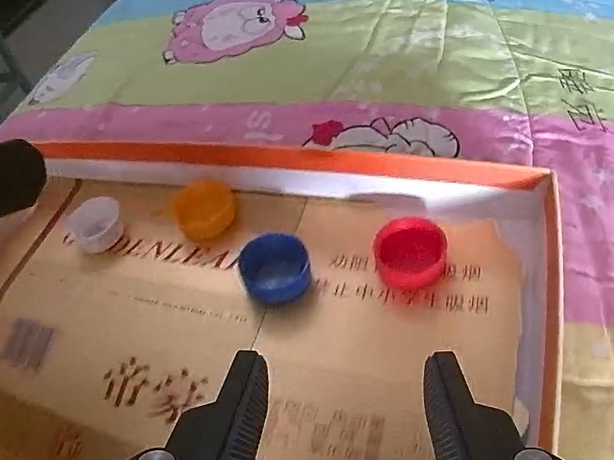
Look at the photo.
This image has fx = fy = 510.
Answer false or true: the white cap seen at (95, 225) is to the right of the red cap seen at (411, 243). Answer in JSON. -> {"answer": "false"}
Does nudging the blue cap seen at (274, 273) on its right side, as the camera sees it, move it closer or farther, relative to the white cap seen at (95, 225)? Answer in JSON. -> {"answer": "closer"}
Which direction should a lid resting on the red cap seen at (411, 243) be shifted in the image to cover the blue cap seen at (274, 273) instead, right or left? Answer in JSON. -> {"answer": "left"}
